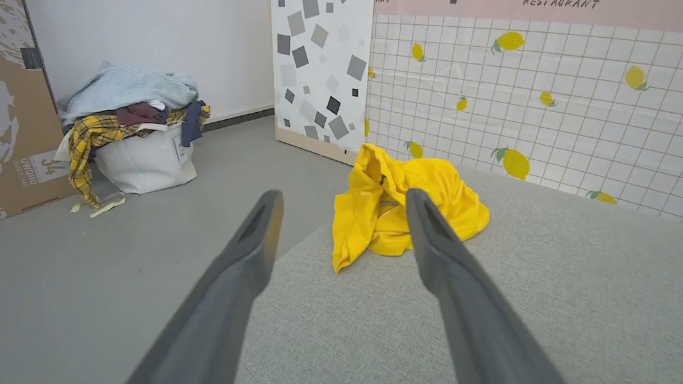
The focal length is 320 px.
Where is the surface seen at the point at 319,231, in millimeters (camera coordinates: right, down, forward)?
(-31, 52, 423)

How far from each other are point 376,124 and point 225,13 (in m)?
1.022

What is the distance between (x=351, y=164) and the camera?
137.7 cm

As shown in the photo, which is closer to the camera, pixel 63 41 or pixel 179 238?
pixel 179 238

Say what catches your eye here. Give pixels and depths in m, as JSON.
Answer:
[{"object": "garment", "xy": [394, 204], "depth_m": 0.375}]

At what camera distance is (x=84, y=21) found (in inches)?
43.19

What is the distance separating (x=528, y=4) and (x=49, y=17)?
5.147ft

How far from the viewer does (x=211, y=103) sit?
66.43 inches

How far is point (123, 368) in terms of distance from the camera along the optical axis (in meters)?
0.595

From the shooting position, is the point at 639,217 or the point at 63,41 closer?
the point at 639,217

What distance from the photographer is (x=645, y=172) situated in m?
0.819

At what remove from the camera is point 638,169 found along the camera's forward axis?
0.824 meters

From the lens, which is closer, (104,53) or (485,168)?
(485,168)

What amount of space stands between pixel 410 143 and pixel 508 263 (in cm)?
88.9

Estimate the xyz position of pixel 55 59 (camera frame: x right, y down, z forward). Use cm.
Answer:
(-107.3, -49.4, 107.4)

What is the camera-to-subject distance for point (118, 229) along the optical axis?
3.139 ft

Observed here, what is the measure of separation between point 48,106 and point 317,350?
3.985 feet

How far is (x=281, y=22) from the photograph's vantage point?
4.282ft
